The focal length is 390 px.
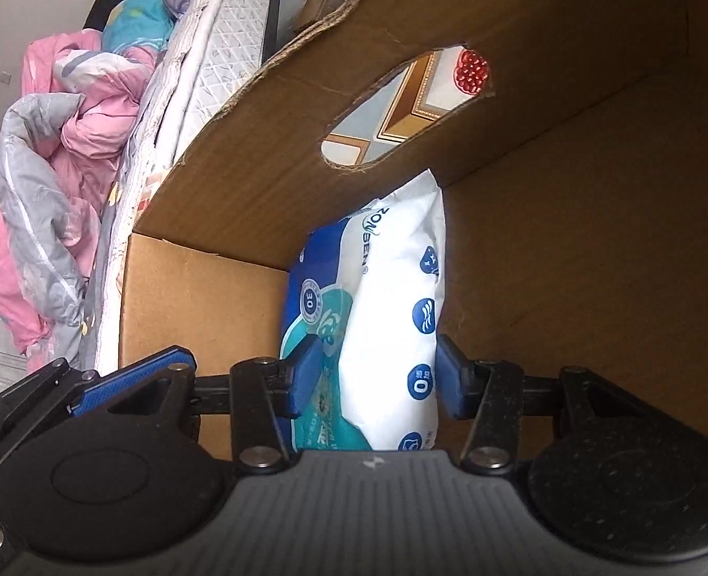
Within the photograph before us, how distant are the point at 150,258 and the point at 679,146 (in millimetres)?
242

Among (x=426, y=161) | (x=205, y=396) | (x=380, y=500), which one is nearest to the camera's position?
(x=380, y=500)

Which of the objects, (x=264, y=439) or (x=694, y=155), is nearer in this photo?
(x=264, y=439)

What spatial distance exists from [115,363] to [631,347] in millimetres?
553

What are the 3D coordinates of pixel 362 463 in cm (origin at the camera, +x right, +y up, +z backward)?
(0.1, -2.8, -5.9)

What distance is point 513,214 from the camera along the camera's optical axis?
0.513 feet

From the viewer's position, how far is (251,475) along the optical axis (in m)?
0.057

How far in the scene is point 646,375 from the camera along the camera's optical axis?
4.24 inches

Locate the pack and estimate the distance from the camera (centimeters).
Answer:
(395, 309), 12.4 centimeters

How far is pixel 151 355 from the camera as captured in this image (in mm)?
163

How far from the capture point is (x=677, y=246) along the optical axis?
0.105 meters

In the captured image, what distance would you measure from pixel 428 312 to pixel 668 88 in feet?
0.449

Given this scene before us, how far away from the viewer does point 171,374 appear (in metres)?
0.084

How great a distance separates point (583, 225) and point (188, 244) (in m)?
0.181

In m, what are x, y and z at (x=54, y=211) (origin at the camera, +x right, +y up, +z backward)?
(-0.751, 0.168, -0.745)

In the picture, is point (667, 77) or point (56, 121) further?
point (56, 121)

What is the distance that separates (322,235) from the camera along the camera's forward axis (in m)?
0.180

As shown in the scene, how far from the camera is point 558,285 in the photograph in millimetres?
139
